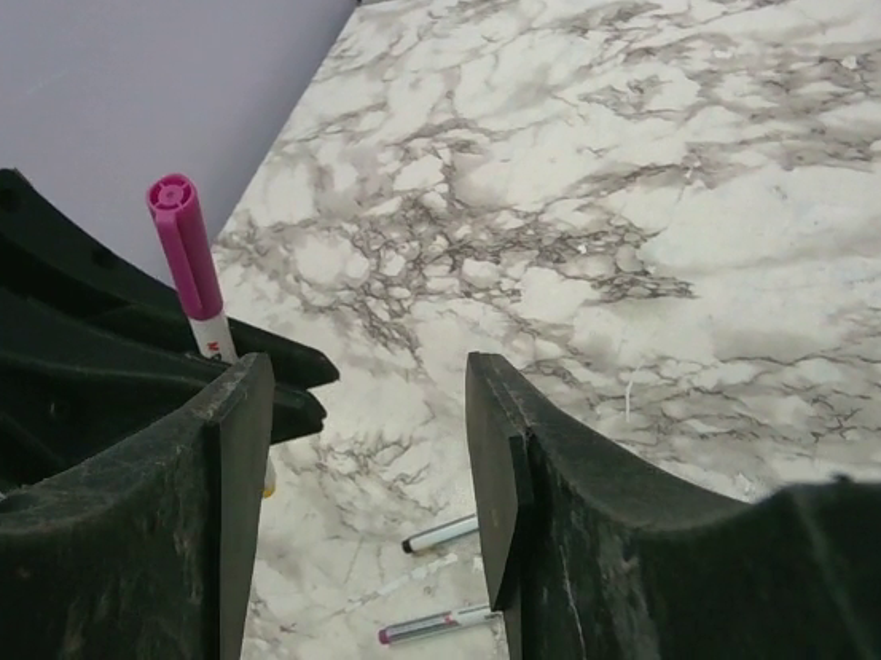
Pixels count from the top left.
toward the magenta cap at <176, 206>, the camera-relative depth direction for the pen at <438, 624>: closer
In this shot, the vertical image direction of the pen at <438, 624> with respect to the magenta cap at <176, 206> is down.
From the camera's view, relative to the magenta cap at <176, 206>, the pen at <438, 624> is on the right.
